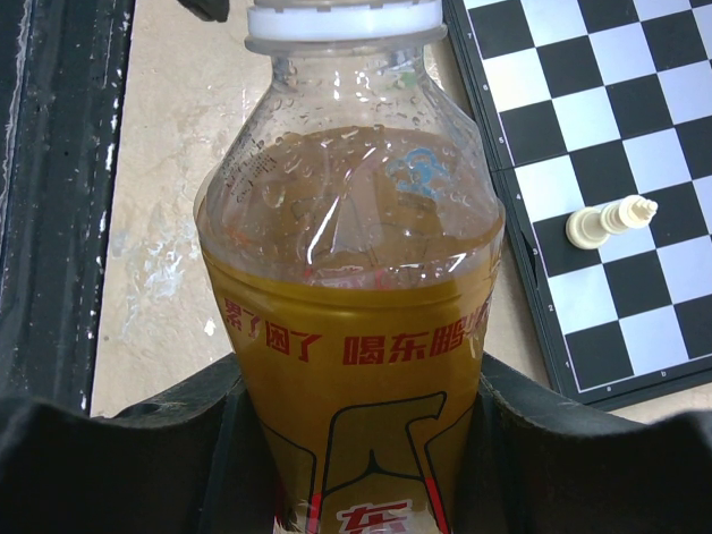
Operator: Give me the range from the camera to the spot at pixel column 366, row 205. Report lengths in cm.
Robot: 6.6 centimeters
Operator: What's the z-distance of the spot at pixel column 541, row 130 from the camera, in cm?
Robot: 27.6 centimeters
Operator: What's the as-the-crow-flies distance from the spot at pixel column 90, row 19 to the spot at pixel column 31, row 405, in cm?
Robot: 35.1 centimeters
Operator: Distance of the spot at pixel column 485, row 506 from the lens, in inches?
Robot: 3.1 inches
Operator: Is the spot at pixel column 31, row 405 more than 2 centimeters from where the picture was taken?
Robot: Yes
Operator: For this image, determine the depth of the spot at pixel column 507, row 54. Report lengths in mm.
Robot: 280 millimeters
